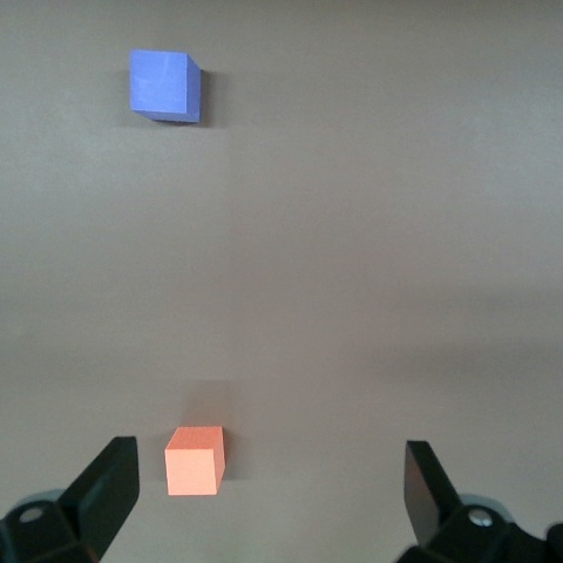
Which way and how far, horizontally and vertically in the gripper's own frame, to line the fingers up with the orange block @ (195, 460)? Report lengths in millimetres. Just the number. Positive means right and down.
[-121, 201]

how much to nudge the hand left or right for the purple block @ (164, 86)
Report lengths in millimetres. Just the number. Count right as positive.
-133

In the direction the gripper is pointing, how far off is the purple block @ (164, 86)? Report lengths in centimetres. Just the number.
33.6

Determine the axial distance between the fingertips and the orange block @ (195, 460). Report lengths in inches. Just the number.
14.5

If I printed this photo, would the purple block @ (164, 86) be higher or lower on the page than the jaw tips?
higher

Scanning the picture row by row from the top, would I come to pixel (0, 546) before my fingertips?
no

